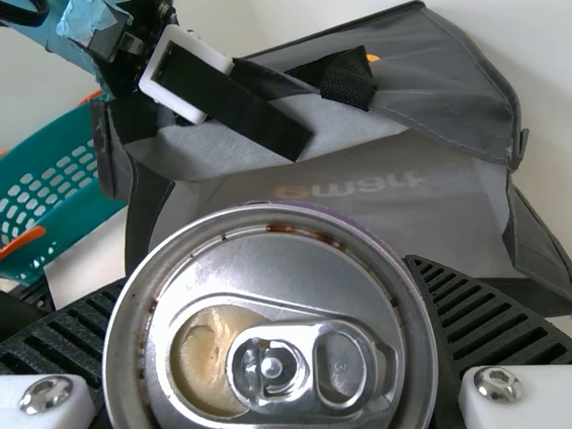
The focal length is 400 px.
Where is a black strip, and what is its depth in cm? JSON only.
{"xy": [185, 75], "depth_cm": 20.9}
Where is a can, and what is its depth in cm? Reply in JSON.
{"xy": [270, 349], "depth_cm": 7.2}
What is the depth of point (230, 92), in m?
0.216
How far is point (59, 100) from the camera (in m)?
0.657
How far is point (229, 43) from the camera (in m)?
0.803
